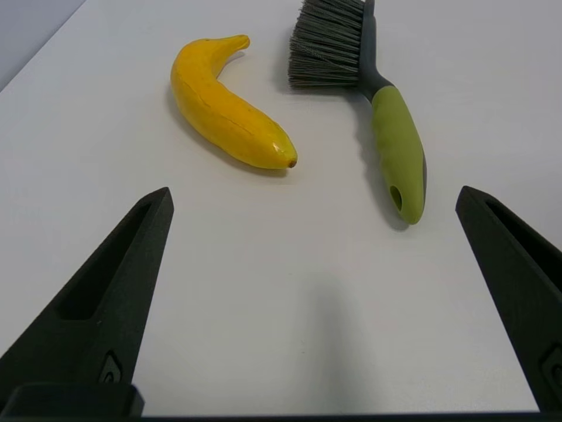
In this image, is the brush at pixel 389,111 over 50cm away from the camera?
no
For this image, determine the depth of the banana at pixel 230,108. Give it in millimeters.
261
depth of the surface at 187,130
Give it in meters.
0.296
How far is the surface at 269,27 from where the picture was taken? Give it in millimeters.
428
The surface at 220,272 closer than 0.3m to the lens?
yes
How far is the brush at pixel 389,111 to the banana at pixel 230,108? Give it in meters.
0.108
